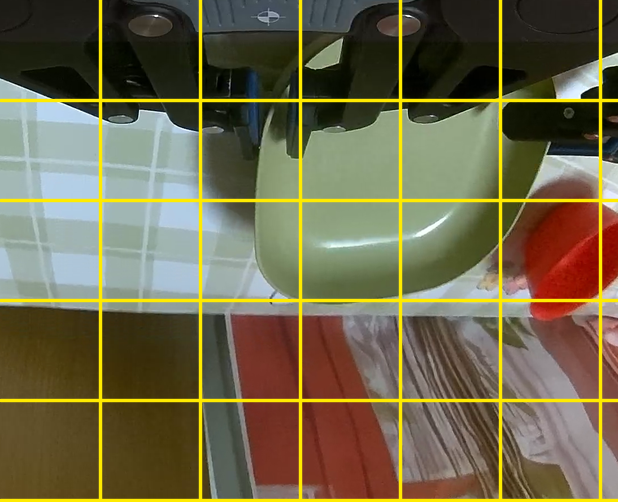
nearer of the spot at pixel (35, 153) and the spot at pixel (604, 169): spot at pixel (35, 153)
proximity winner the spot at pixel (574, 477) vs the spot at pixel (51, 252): spot at pixel (51, 252)
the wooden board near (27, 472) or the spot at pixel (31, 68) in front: spot at pixel (31, 68)
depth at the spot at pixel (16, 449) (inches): 8.1
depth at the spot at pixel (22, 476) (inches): 7.7
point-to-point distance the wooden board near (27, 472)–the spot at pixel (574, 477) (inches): 18.8
